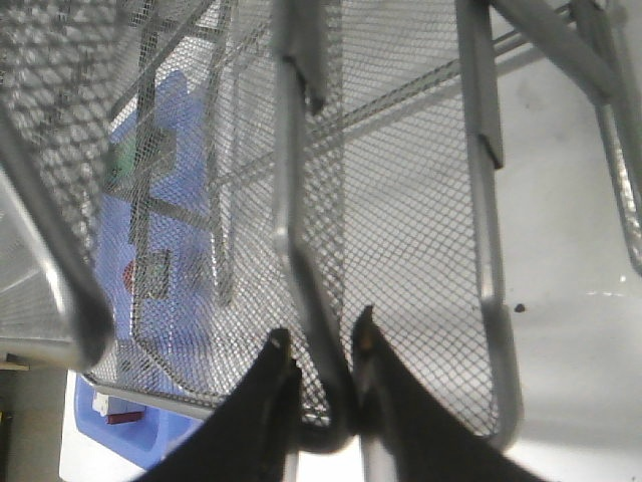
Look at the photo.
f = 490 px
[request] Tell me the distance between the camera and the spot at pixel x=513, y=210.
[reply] 19.9 centimeters.
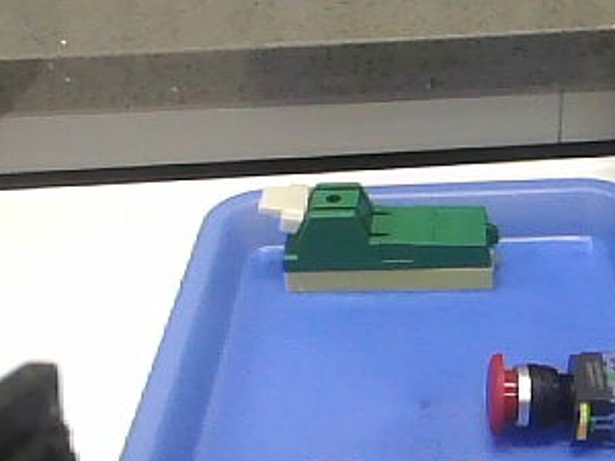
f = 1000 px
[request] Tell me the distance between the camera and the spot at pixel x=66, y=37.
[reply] 67.3 centimeters.
